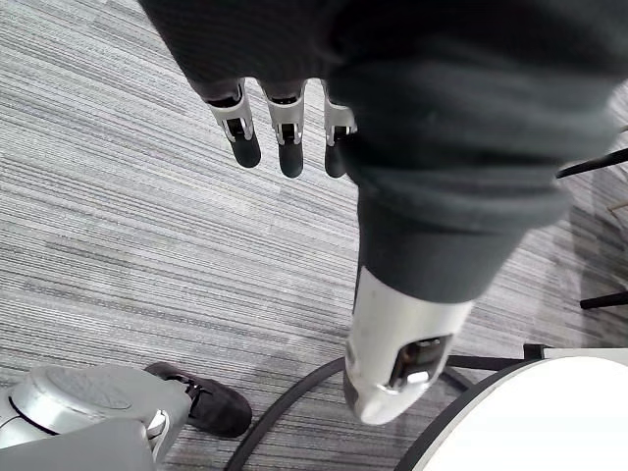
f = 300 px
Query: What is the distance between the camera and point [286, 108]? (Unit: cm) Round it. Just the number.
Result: 15
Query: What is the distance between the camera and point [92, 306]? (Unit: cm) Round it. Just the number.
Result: 50
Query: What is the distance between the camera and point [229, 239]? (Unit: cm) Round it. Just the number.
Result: 59
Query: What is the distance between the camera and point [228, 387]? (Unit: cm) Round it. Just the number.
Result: 54
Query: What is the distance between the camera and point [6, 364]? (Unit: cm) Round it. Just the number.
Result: 45
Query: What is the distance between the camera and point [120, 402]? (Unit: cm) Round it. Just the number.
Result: 23
